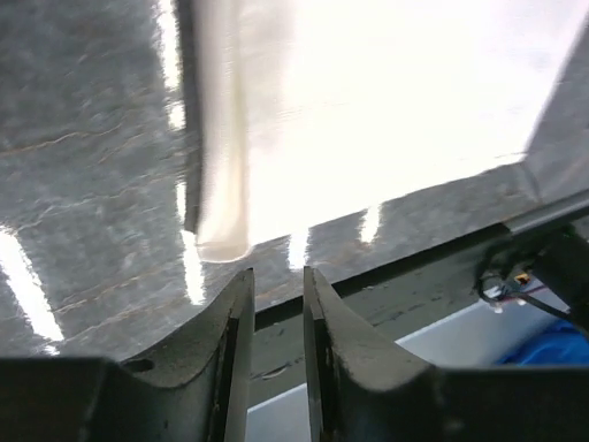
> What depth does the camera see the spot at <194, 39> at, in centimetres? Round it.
Approx. 17 cm
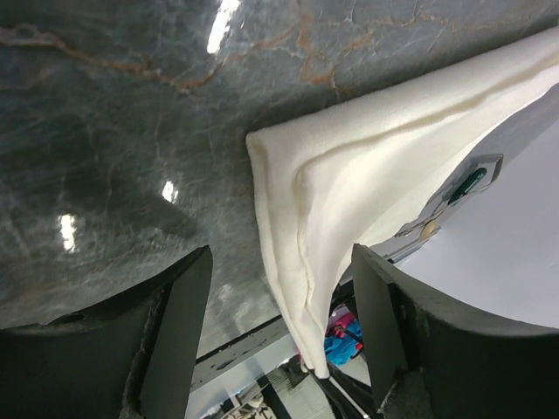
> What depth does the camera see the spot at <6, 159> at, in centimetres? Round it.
Approx. 7 cm
